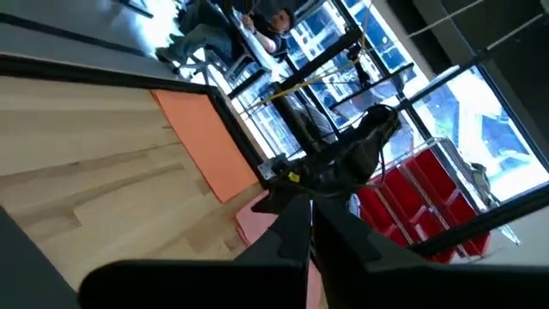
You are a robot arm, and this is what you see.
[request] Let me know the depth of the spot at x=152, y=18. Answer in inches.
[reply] 110in
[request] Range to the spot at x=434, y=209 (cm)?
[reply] 262cm
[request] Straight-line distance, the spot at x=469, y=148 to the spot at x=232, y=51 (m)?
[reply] 2.61m
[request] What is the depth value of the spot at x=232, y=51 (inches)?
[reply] 95in
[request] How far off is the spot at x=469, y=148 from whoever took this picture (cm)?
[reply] 291cm
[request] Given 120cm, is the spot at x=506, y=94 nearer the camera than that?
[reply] no
